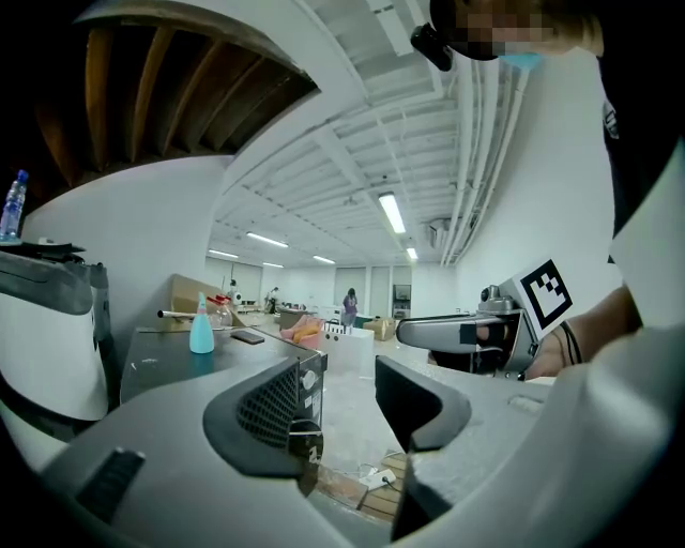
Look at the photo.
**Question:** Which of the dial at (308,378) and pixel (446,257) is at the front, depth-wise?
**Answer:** dial at (308,378)

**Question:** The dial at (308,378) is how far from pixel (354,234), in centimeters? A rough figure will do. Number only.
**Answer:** 401

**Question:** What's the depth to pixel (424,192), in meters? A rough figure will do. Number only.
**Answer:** 2.17

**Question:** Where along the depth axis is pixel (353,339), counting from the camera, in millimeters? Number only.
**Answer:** 3128

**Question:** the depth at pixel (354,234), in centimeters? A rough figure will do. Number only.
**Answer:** 421

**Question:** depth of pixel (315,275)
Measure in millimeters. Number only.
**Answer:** 5797

